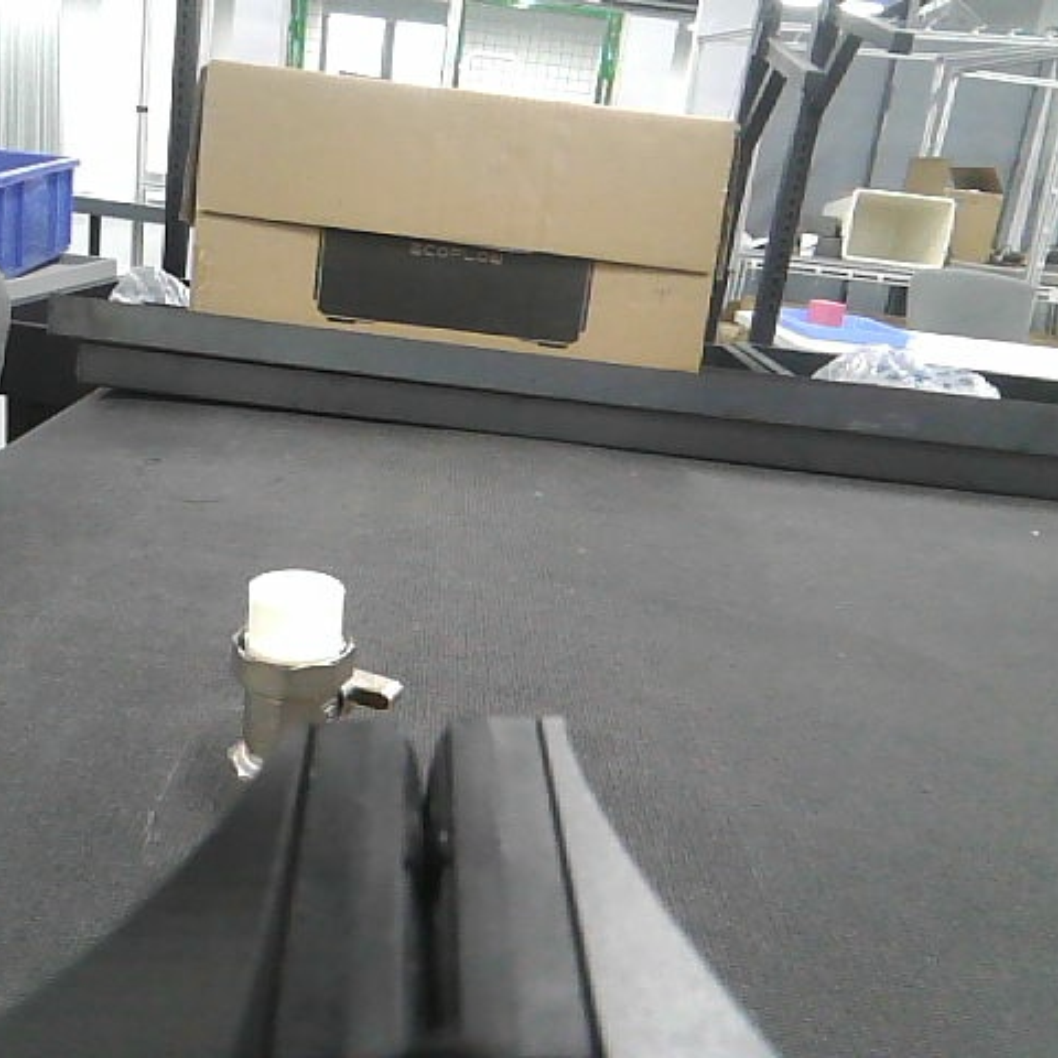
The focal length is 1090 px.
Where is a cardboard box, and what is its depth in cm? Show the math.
Location: (441, 214)
Edge pixels: (194, 185), (717, 247)
Span in pixels = √((717 - 194)² + (247 - 185)²) = 527 px
Real span ≈ 43.9 cm
Distance = focal length · real span / span in pixels = 1090 · 43.9 / 527 = 90.8 cm
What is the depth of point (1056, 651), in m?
0.617
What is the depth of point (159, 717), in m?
0.447
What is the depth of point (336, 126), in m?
0.877
